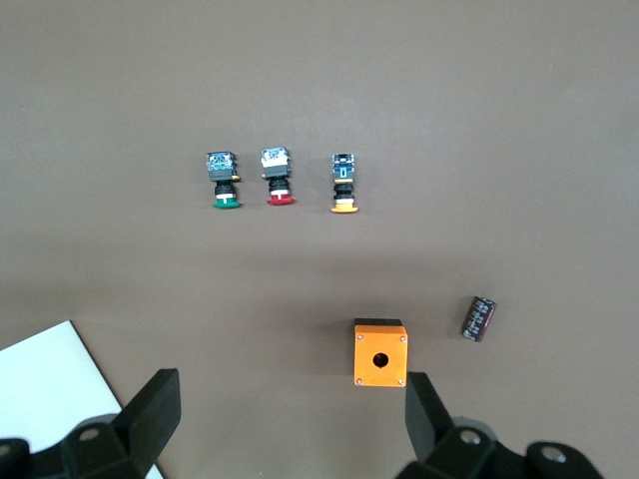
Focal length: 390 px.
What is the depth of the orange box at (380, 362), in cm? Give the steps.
True span ≈ 9.5 cm
Edge pixels: (380, 386), (381, 319)
Span in the image = √((381 - 380)² + (386 - 319)²) = 67 px
Distance = focal length · true span / span in the image = 390 · 9.5 / 67 = 55.3 cm
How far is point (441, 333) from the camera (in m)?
0.589
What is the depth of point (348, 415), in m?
0.618
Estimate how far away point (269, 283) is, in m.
0.594
